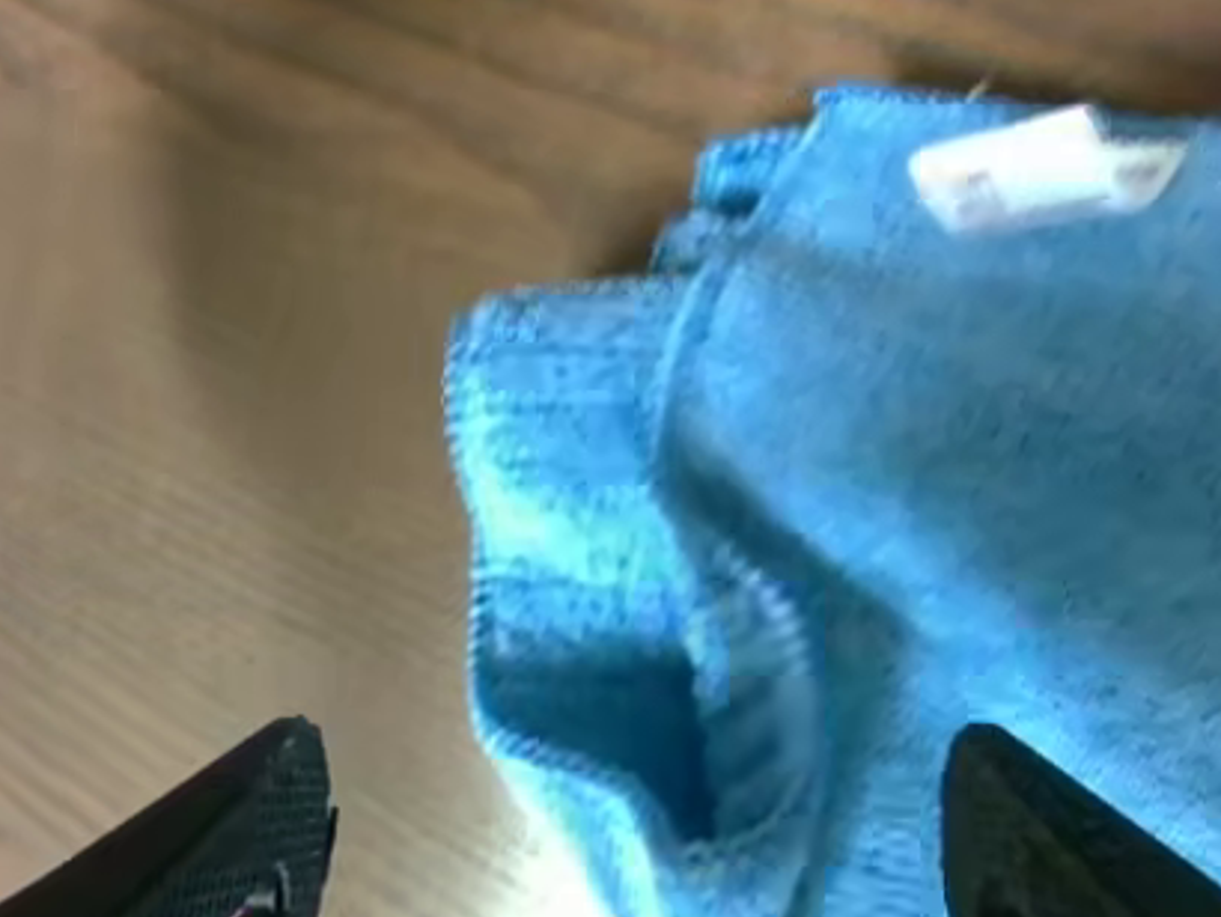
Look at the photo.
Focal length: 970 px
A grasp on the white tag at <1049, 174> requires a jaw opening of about 1.3 cm.
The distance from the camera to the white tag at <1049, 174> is 11.8 cm.
